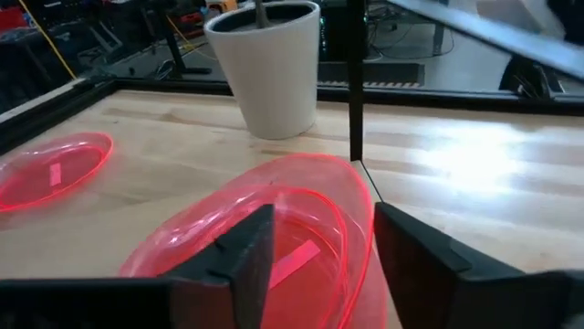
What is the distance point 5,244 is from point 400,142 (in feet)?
1.373

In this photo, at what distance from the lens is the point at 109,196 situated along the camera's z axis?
334 millimetres

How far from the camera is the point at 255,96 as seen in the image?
34.0 centimetres

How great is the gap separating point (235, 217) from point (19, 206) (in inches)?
10.57

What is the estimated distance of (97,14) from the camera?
195.5 cm

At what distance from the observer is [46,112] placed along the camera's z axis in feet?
1.690

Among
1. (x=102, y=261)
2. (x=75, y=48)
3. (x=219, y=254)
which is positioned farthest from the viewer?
(x=75, y=48)

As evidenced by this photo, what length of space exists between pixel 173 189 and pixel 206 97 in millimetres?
240

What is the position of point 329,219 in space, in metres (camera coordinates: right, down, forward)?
(0.028, 0.046, 0.253)

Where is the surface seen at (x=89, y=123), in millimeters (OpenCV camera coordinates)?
(-348, -70, 492)

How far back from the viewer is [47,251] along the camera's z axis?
0.886ft

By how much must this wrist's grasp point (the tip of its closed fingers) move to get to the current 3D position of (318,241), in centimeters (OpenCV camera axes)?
(0.6, 4.2, 12.6)

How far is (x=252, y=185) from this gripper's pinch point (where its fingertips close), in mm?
211

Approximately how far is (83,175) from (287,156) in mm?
262

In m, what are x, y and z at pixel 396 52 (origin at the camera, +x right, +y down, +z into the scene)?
(1.064, -1.212, 3.176)

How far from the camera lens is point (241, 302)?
6.5 cm

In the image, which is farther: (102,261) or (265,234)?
(102,261)

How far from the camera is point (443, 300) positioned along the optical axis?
0.210 ft

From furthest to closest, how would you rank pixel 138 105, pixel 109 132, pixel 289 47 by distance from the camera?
1. pixel 138 105
2. pixel 109 132
3. pixel 289 47

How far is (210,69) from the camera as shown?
3.171 meters

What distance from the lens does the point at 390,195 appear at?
0.281 meters

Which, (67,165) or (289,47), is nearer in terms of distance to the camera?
(289,47)

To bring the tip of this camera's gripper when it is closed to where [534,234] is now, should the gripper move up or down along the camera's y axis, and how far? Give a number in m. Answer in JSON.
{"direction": "down", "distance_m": 0.035}

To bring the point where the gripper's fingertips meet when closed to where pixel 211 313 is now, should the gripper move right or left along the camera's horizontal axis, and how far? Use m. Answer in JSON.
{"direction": "left", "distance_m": 0.025}

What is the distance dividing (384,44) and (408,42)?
261 millimetres

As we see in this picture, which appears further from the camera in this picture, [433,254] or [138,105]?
[138,105]

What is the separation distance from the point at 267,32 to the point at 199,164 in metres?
0.174
